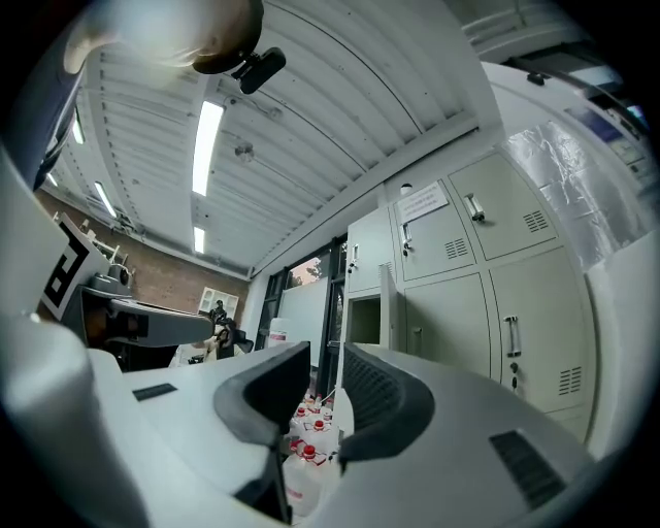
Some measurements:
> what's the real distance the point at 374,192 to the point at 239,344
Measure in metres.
2.37 metres
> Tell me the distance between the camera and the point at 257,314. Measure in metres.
3.71 metres
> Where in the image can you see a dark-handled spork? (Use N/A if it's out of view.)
N/A
